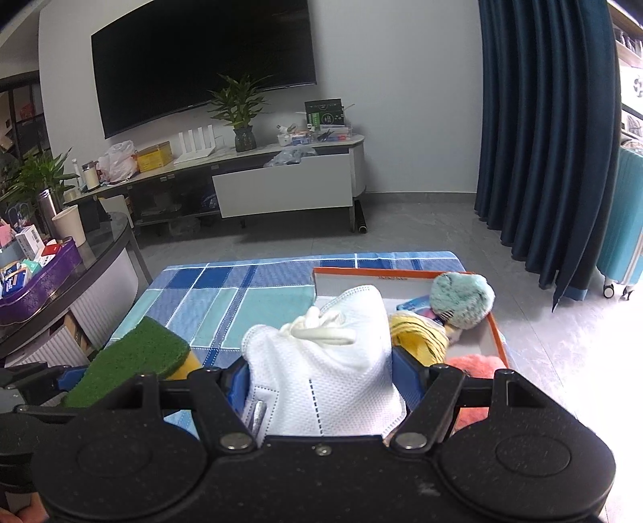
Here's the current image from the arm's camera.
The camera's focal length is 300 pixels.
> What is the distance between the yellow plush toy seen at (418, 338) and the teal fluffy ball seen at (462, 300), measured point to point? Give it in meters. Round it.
0.09 m
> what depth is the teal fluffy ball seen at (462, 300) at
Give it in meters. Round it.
0.31 m
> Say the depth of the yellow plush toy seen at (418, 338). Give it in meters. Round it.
0.26 m
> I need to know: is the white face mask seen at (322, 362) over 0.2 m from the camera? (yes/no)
no
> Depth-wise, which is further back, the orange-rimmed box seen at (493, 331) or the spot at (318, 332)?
the orange-rimmed box seen at (493, 331)
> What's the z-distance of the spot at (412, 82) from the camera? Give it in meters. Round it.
1.27 m
